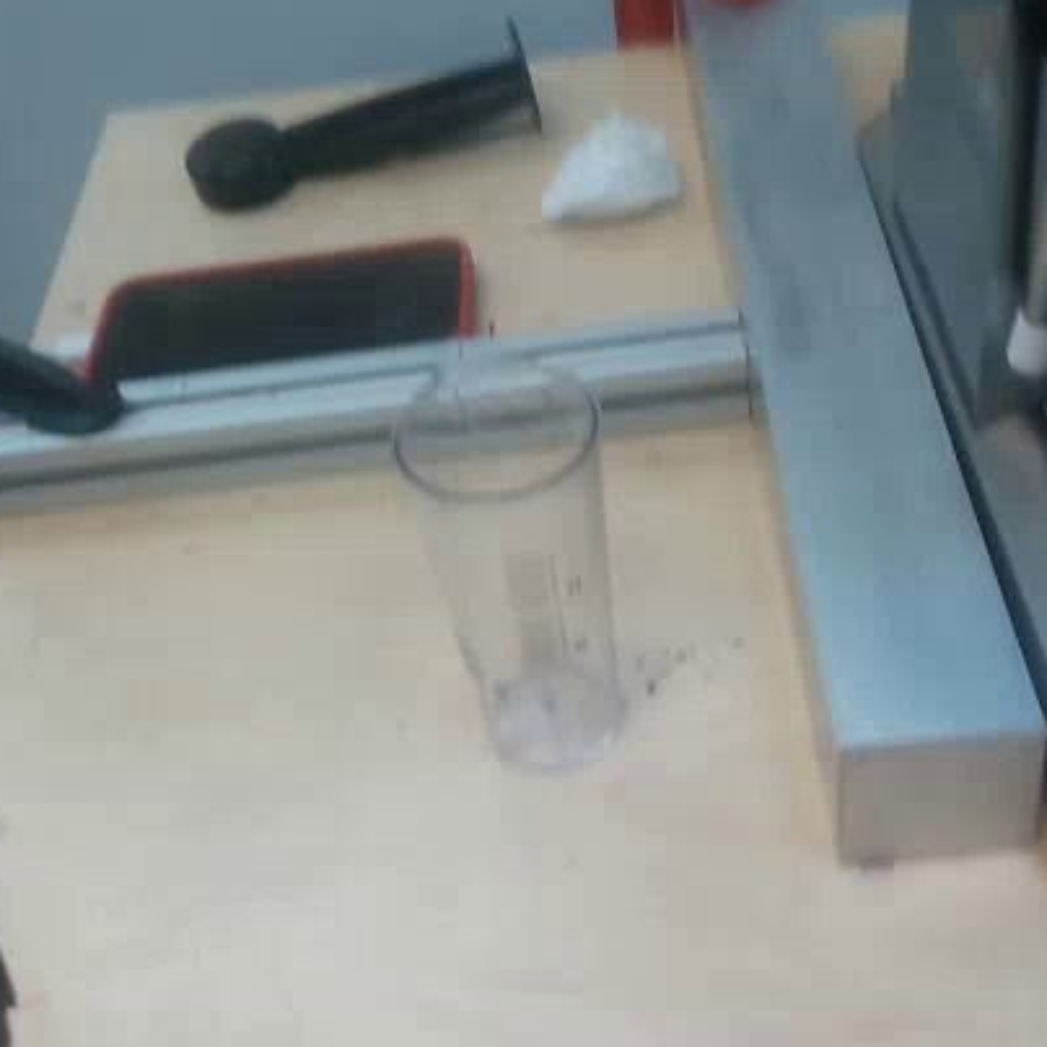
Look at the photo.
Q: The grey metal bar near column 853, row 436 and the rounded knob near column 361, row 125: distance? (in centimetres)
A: approximately 33.7 centimetres
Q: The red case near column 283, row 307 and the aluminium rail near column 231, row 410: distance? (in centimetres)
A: approximately 7.7 centimetres
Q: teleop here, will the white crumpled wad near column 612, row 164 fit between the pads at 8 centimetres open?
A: yes
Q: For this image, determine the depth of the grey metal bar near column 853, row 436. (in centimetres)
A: approximately 46.2 centimetres
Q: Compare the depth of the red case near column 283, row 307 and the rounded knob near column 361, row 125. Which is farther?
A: the rounded knob
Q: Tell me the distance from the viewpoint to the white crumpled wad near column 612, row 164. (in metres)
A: approximately 0.646 metres
